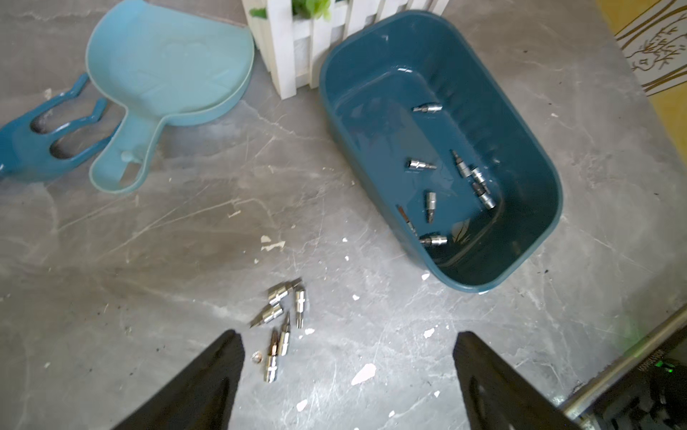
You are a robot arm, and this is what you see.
Q1. Suppose the planner mirrors the frame horizontally. Which side, right or left, holds the light blue dustpan at column 170, row 61?
A1. Right

Q2. If only the left half of the picture were kept, would the light blue dustpan at column 170, row 61 be cropped out?
A2. No

